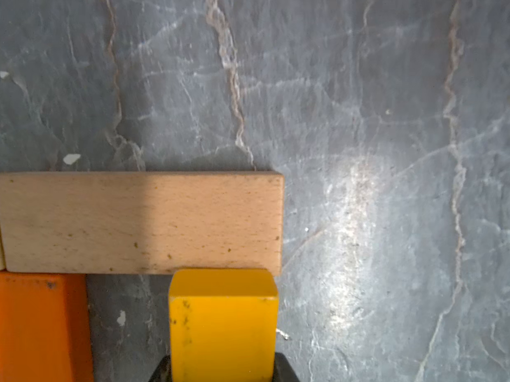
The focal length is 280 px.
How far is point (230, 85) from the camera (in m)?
0.090
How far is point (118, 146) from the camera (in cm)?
9.5
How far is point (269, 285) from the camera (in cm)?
7.9
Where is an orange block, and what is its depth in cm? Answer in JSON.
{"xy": [38, 317], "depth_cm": 9.4}
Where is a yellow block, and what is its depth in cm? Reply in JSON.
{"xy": [222, 302], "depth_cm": 7.4}
